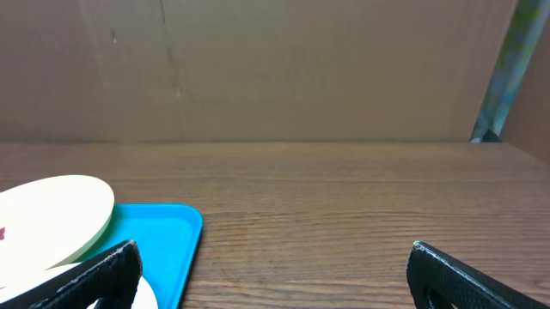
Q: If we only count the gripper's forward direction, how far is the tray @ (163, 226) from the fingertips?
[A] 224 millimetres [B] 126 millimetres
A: A
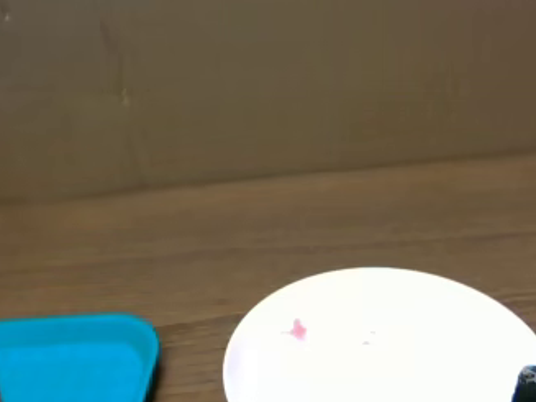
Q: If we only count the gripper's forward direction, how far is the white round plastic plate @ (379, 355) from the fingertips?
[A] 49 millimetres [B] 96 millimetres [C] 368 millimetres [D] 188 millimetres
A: D
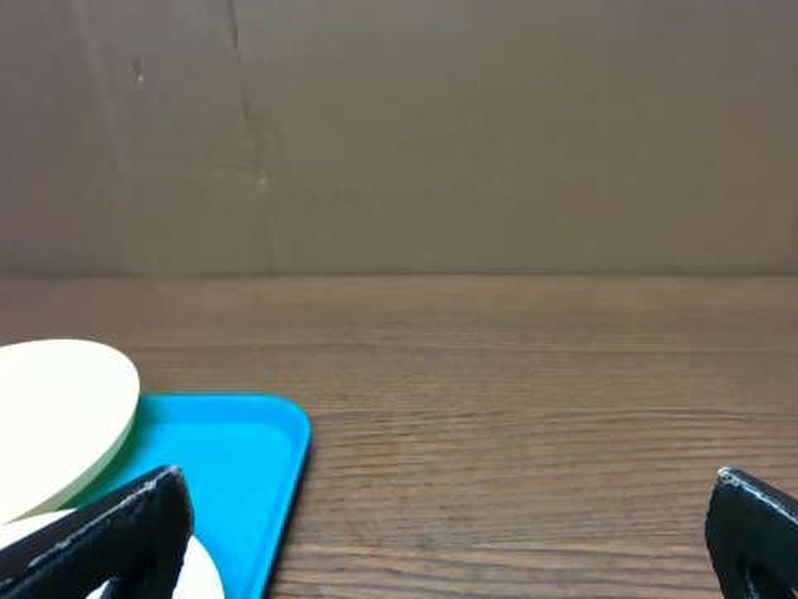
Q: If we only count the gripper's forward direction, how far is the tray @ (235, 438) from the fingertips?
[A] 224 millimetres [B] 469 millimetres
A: A
